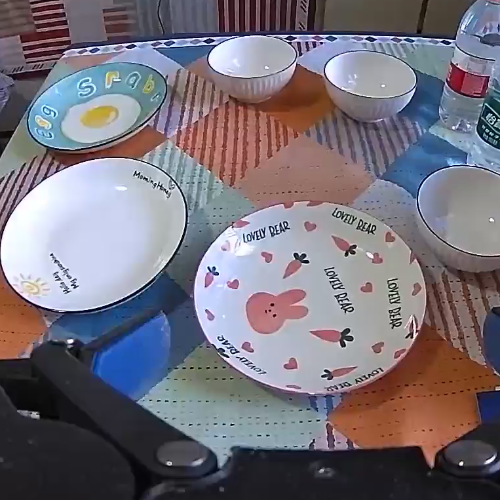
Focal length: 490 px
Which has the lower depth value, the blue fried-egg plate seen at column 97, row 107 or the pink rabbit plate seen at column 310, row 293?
The pink rabbit plate.
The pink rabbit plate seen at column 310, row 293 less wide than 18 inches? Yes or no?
Yes.
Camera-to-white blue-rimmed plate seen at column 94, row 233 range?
18.5 inches.
